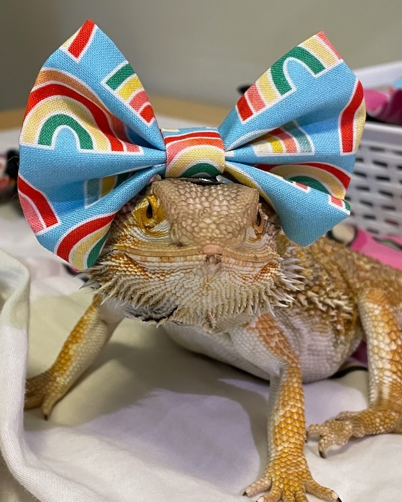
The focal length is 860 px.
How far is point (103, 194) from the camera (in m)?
0.229
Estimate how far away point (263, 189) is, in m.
0.228
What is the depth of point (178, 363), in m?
0.302
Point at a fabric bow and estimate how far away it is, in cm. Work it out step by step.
Location: (131, 148)
Opposite edges: (20, 153), (362, 128)
Size in pixels = sqrt((362 - 20)^2 + (153 - 128)^2) = 343 px
True size: about 9.0 cm
Depth = focal length * true size / size in pixels = 860 * 9.0 / 343 = 22.6 cm
